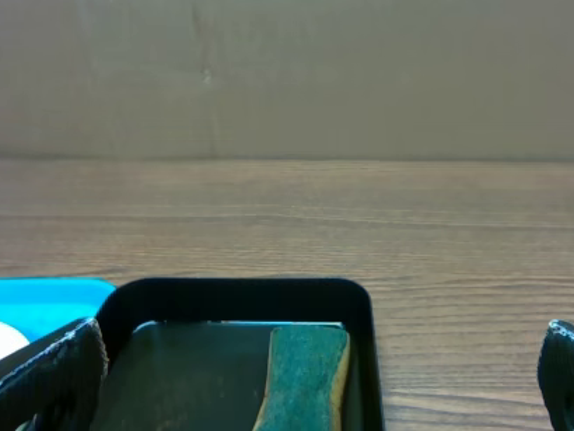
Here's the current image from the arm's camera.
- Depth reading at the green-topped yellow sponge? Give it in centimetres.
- Roughly 29 cm
